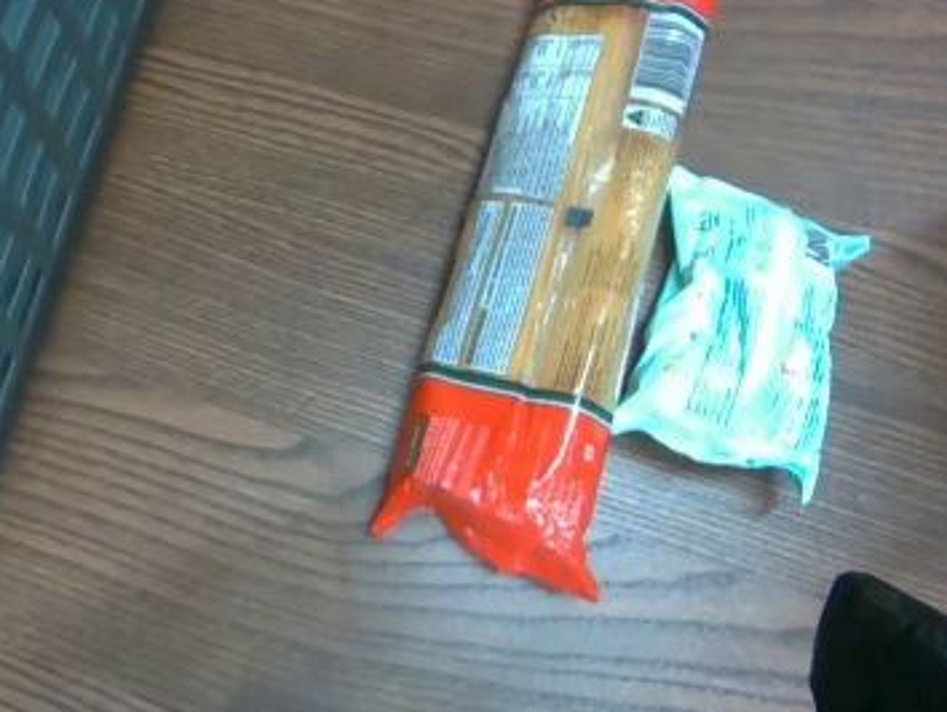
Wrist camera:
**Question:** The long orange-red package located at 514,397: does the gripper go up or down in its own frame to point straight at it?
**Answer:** down

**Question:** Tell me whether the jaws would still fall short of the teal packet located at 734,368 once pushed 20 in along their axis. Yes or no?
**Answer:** no

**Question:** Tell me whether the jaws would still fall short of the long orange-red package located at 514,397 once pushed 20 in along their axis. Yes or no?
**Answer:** no

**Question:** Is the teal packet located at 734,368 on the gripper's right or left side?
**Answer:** right

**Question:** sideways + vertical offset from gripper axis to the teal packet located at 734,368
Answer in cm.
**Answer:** 15.2 right, 9.4 down

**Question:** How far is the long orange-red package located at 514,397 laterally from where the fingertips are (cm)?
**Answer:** 6.5 right

